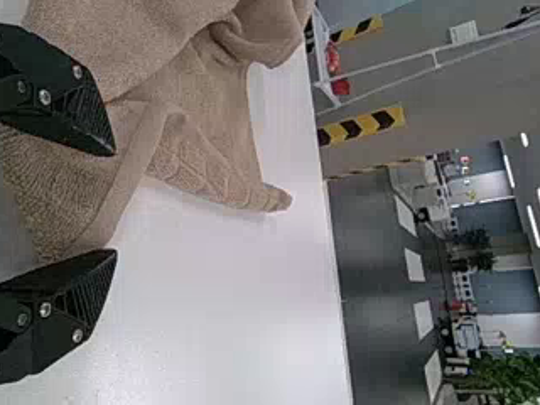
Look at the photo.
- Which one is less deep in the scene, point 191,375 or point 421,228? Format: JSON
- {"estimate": "point 191,375"}
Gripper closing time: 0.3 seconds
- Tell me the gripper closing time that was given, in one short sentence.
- The gripper closing time is 0.3 seconds.
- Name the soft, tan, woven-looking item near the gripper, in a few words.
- A piece of knit fabric
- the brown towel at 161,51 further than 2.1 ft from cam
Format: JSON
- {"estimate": false}
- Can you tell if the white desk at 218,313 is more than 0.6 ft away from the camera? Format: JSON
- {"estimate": true}
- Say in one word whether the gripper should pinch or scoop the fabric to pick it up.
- Pinch
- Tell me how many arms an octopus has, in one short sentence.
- An octopus has eight arms.
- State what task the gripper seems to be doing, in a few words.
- Handling a cloth item
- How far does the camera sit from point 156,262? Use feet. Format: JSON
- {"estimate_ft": 0.8}
